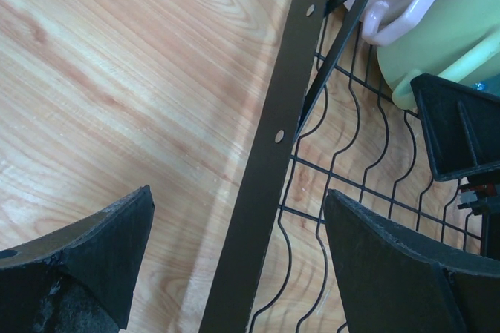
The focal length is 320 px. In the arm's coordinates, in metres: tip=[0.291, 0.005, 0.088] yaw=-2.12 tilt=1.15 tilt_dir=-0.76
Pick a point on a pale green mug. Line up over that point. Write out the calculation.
Pale green mug: at (481, 30)
Going straight down, the gripper lands at: (188, 204)
Gap right in the image ~ 0.168 m
Gap up in the image ~ 0.119 m
Image right, in the arm's axes = (cos(yaw), sin(yaw)) = (cos(-2.12), sin(-2.12)) = (-0.522, -0.853)
Image up, in the arm's axes = (-sin(yaw), cos(yaw)) = (0.853, -0.522)
Move = gap right * image right + gap up * image up = 0.168 * (-0.522, -0.853) + 0.119 * (0.853, -0.522) = (0.014, -0.205) m
New position = tip + move = (0.291, 0.005) + (0.014, -0.205) = (0.305, -0.200) m
Length of the move = sqrt(0.014**2 + (-0.205)**2) = 0.205 m
Lined up before moving (within 0.02 m)? 0.205 >= 0.02, so no
